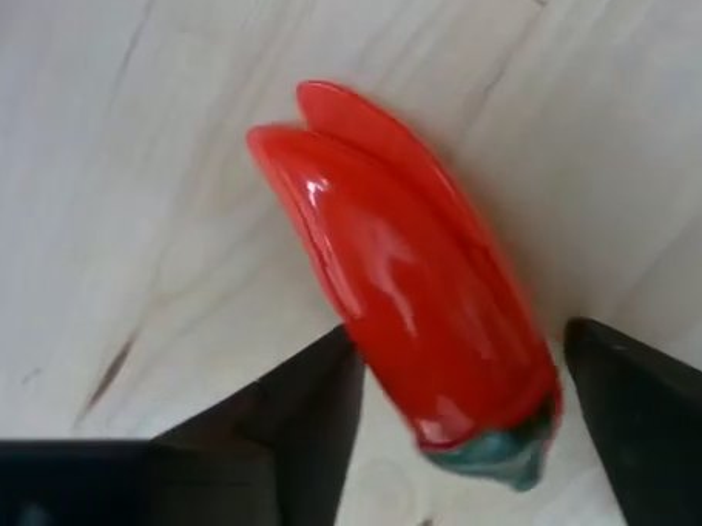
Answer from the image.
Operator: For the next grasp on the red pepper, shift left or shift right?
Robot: left
